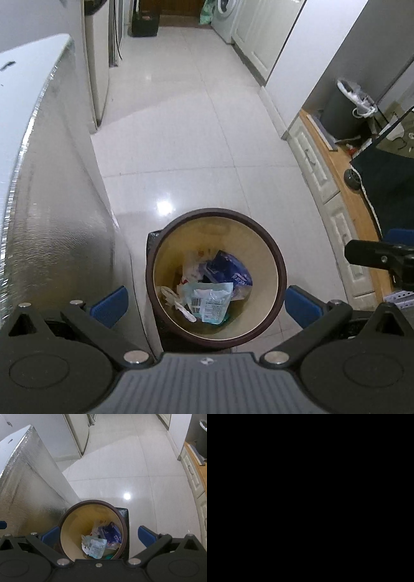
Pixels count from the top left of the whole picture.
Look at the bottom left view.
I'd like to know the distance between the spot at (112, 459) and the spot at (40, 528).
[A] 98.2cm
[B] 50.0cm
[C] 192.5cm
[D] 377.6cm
[A]
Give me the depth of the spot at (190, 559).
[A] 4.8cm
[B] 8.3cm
[A]
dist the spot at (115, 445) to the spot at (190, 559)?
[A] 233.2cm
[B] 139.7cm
[B]
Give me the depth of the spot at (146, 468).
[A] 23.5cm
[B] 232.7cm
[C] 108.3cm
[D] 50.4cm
[C]
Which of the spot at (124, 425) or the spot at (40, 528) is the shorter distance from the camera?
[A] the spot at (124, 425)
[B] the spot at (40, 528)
[B]
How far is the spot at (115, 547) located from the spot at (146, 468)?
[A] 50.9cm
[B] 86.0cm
[B]
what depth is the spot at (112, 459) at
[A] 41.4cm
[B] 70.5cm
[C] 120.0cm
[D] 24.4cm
[C]
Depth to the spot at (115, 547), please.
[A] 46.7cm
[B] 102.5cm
[A]
